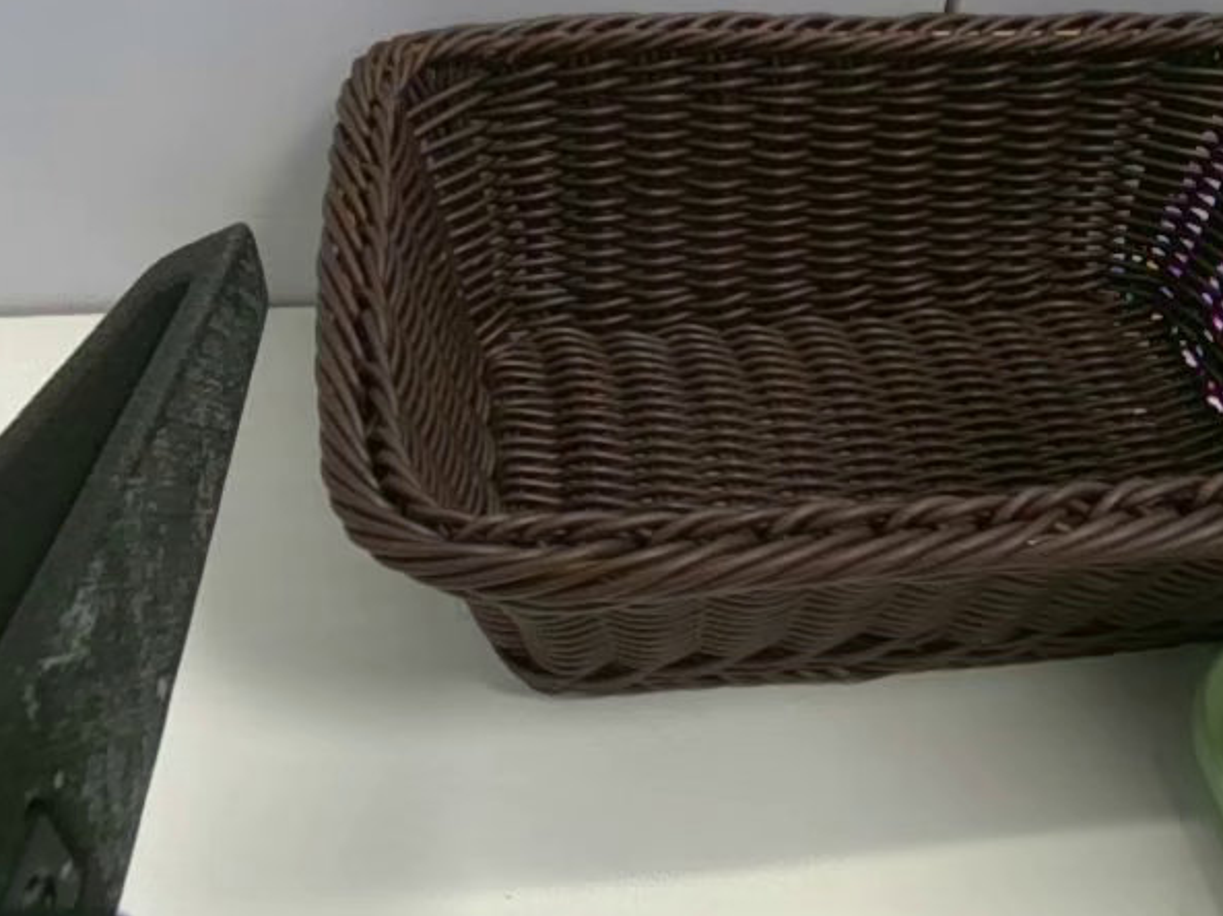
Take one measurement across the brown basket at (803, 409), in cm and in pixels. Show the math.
Physical span ≈ 19.2 cm
Edges: (961, 14), (997, 661)
Span in pixels = √((997 − 961)² + (661 − 14)²) = 648 px
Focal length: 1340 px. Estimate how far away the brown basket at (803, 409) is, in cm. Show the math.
Depth = focal length × physical span ÷ span in pixels = 1340 × 19.2 ÷ 648 = 39.7 cm
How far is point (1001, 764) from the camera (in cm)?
33.4
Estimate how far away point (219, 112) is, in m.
0.41
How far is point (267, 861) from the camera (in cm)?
31.0
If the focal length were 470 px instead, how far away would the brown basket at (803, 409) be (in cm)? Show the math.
Depth = focal length × physical span ÷ span in pixels = 470 × 19.2 ÷ 648 = 13.9 cm
